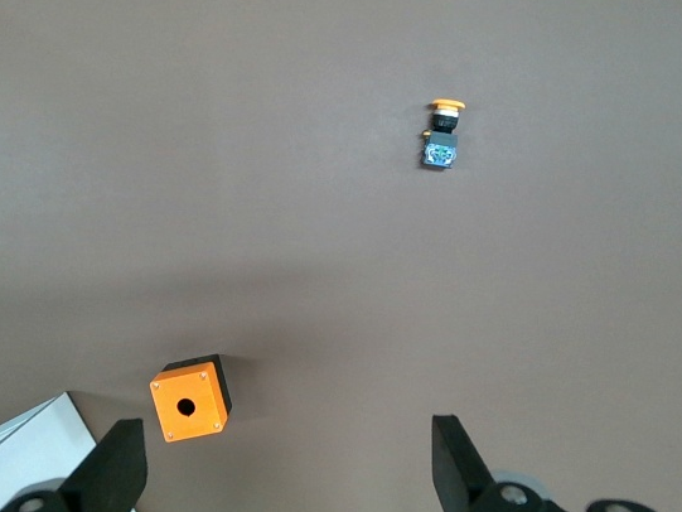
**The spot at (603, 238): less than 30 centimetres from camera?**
No.

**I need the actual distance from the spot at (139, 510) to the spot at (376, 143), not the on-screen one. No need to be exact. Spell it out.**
Fifty-nine centimetres.

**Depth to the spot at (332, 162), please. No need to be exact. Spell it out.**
Sixty centimetres.

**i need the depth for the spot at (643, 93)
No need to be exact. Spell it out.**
Fifty-nine centimetres.

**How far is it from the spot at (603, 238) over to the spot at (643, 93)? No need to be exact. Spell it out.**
Eighteen centimetres.

